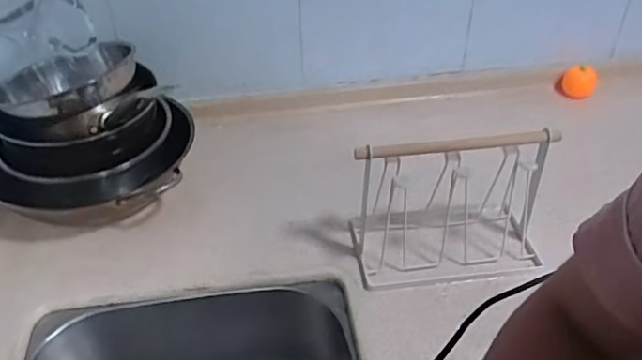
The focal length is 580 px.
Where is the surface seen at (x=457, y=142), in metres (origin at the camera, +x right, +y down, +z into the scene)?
(0.160, -0.043, 0.678)

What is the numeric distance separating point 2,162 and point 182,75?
51.0cm

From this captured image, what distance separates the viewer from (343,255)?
777mm

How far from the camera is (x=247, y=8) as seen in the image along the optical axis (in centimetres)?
109.9

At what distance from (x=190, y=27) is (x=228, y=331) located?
0.62 meters

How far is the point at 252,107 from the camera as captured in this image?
1078 mm

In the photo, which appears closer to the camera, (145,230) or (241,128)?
(145,230)

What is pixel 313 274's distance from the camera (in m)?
0.76

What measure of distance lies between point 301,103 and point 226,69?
0.27 meters

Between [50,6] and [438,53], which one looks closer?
[50,6]

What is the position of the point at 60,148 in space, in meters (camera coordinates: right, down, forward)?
(-0.357, -0.043, 0.793)

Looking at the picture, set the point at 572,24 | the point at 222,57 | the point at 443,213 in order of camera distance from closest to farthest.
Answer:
the point at 443,213
the point at 572,24
the point at 222,57

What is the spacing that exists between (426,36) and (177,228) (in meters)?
0.57

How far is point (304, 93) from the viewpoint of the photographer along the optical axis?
107.9 cm

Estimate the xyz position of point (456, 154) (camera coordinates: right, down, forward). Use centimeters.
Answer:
(16.2, -3.1, 68.9)

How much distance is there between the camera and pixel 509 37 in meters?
1.07

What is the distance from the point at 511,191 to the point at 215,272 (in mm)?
399

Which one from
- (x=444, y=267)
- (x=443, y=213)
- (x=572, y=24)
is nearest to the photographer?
(x=444, y=267)

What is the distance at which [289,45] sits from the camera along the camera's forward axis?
1221 mm

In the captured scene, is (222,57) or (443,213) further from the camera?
(222,57)

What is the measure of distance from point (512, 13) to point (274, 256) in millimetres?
634

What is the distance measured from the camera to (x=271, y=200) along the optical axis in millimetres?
879

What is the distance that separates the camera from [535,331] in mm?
409
